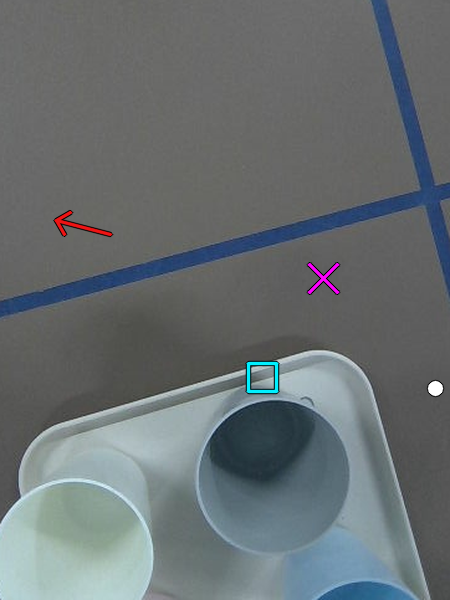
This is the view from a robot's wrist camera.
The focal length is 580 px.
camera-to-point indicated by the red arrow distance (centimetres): 35.7
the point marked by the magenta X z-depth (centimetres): 36.7
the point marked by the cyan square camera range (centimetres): 36.6
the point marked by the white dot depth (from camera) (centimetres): 37.4
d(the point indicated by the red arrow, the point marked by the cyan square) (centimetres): 16.2
